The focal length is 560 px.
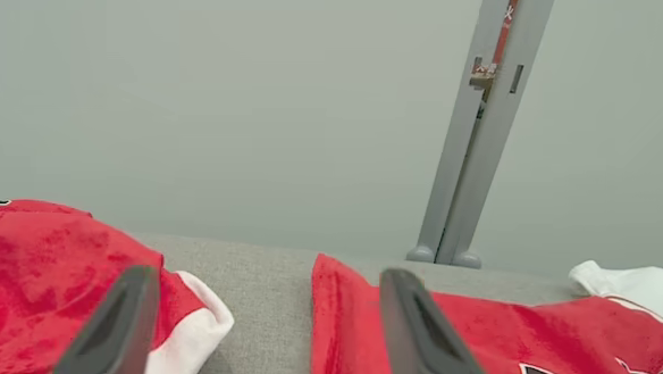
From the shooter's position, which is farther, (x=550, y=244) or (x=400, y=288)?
(x=550, y=244)

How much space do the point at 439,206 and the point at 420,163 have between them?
7.3cm

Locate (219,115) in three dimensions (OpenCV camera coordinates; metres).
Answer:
(-0.145, -0.093, 0.723)

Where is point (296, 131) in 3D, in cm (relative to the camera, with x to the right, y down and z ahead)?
(-4.6, -7.2, 73.8)

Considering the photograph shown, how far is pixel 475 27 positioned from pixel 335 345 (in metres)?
0.501

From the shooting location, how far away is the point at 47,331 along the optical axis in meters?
0.272

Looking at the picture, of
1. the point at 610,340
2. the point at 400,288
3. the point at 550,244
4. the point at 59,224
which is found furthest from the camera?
the point at 550,244

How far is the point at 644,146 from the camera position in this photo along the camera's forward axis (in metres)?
0.780

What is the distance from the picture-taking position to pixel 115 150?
729 millimetres

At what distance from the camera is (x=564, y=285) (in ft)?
1.634

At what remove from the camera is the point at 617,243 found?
83.3cm

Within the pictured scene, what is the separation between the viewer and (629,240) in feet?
2.725

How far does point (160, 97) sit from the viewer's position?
70.8 cm

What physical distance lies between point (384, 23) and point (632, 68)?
0.308 metres

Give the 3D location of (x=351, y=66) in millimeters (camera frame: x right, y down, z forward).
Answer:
(22, -146, 714)

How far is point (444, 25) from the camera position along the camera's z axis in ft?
2.318

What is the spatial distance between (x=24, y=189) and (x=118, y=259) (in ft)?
1.805

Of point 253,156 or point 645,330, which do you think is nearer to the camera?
point 645,330

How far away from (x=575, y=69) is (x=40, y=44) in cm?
66.0

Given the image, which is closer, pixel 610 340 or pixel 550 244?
pixel 610 340

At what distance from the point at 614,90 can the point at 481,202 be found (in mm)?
205

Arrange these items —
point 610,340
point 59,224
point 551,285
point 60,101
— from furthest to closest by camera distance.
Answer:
1. point 60,101
2. point 551,285
3. point 610,340
4. point 59,224

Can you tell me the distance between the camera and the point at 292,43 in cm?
69.9
